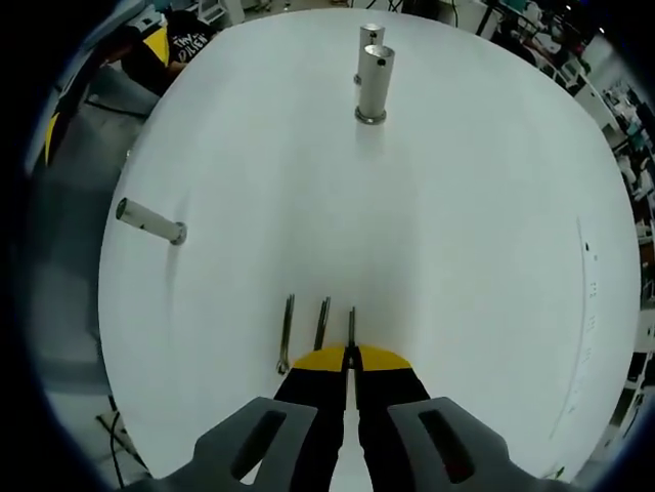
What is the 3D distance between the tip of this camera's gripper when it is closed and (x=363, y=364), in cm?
3.7

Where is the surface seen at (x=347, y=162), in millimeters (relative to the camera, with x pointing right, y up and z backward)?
(4, 62, -144)

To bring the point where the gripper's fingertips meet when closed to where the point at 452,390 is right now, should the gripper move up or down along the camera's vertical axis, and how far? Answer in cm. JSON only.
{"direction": "down", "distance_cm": 3.5}

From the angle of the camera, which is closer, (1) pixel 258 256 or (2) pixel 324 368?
(2) pixel 324 368

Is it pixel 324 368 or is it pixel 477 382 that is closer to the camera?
pixel 324 368

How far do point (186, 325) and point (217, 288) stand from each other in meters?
0.04

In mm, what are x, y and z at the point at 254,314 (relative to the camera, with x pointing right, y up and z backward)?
(-55, -39, -126)

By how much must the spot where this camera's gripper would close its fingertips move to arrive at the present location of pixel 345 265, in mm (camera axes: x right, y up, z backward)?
(-1, 53, -6)

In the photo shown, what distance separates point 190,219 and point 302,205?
0.298ft

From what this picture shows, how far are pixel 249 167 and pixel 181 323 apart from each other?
0.420 ft

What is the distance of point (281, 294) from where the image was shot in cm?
12.8

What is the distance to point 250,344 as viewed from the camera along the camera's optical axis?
122 millimetres

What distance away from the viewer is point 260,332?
0.405 feet

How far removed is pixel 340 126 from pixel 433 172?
0.08 metres

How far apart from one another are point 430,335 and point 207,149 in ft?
0.74

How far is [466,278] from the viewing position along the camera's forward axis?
0.423 feet

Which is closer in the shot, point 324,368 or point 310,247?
point 324,368

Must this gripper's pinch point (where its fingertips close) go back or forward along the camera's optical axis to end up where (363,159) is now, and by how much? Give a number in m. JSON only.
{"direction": "forward", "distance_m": 0.019}

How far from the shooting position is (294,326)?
0.12m

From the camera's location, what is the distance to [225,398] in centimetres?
11.3

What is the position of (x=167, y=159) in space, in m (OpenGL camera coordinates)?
(-0.173, 0.092, -0.151)

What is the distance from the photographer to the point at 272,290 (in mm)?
128

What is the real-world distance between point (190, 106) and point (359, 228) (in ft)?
0.80

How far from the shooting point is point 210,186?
14.3cm

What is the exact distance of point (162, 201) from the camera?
142mm
